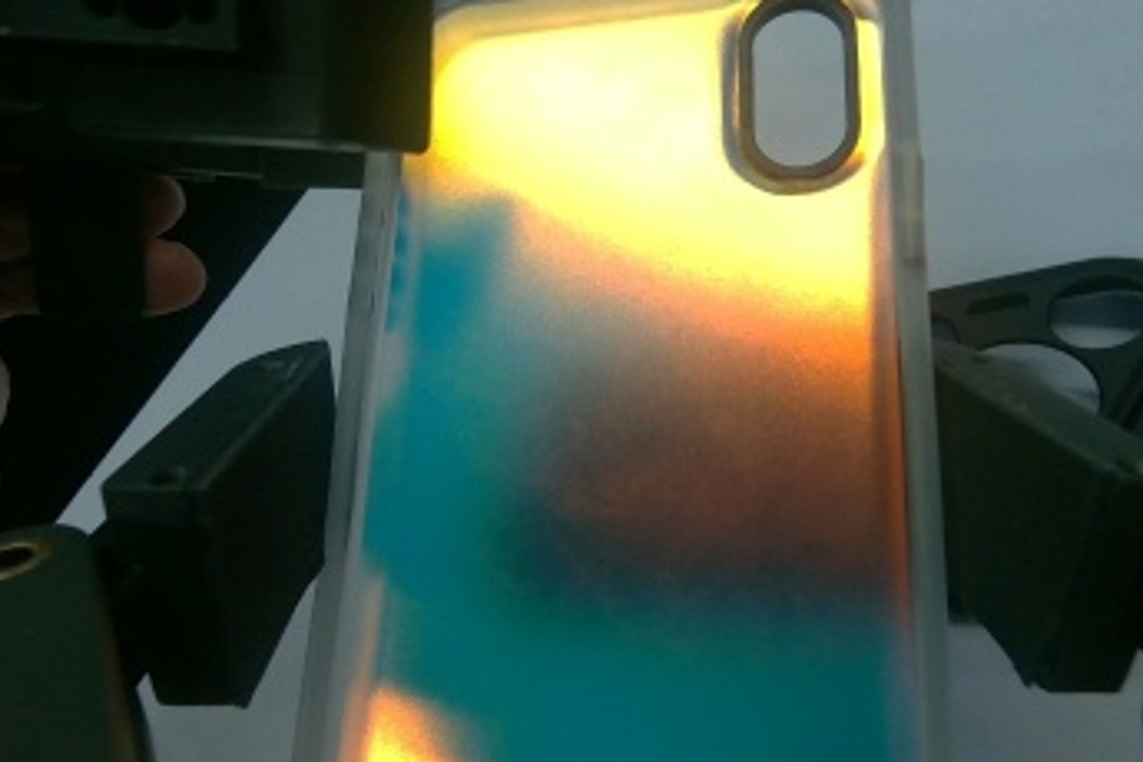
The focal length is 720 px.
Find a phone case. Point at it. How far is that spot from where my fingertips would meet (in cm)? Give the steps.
Where the fingertips would meet: at (615, 439), depth ≈ 11.2 cm
Phone case: at (631, 601), depth ≈ 7.5 cm
Ahead = object depth − fingertip depth = 7.5 − 11.2 = -3.7 cm
Right of the fingertips ≈ -0.1 cm
Down from the fingertips ≈ 1.5 cm
Total distance = √(ahead² + right² + down²) = √((-3.7)² + (-0.1)² + 1.5²) = 4.0 cm
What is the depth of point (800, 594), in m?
0.074
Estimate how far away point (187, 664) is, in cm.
6.6
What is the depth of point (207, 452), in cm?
6.6
